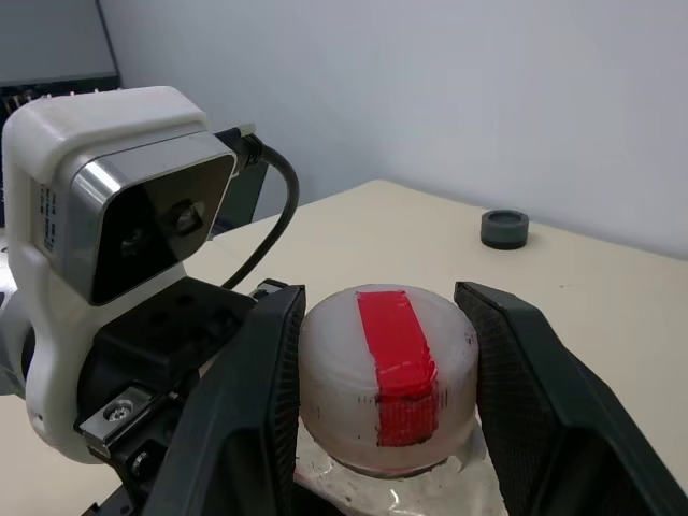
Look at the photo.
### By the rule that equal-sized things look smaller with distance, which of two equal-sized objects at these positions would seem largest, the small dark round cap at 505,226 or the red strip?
the red strip

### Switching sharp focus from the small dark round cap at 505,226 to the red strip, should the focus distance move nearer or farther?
nearer

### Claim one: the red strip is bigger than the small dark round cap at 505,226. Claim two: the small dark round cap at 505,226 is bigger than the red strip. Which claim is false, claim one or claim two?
claim one

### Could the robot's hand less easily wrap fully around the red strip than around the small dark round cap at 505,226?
no

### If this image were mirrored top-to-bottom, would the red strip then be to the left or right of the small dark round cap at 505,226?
left

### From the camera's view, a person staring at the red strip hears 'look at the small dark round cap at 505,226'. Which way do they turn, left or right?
right

